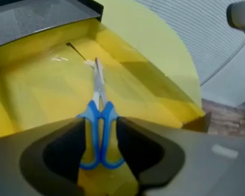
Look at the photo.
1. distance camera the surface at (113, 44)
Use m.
Looks like 0.179m.
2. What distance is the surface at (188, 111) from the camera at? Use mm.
169mm from the camera.
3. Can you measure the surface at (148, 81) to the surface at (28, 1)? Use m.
Looks like 0.285m.
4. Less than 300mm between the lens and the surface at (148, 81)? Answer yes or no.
Yes
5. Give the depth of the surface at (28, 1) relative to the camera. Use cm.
That's 11.7cm.
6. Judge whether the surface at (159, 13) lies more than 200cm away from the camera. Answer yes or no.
No
